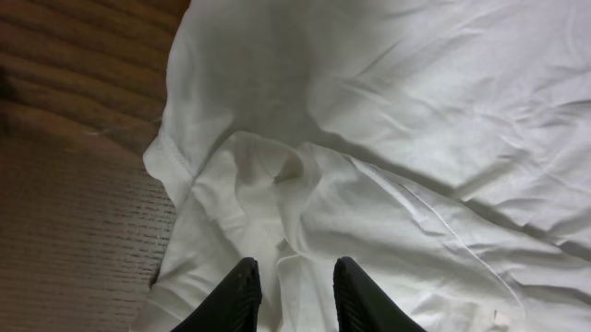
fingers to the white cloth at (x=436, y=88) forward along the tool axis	4.3 in
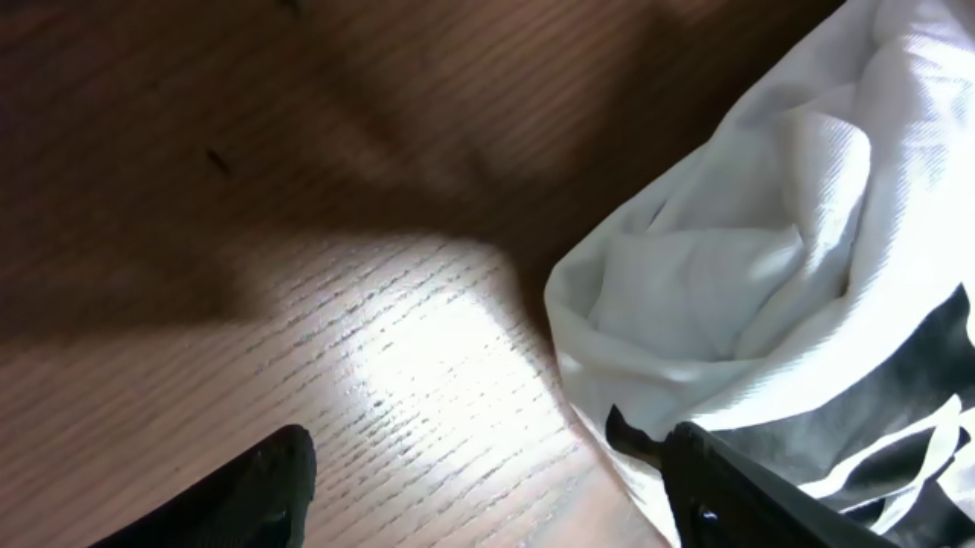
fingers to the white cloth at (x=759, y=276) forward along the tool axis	1.0 in
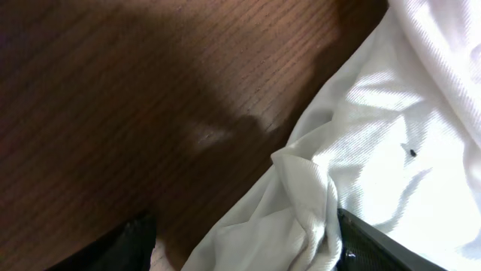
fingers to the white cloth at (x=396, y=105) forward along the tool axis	1.3 in
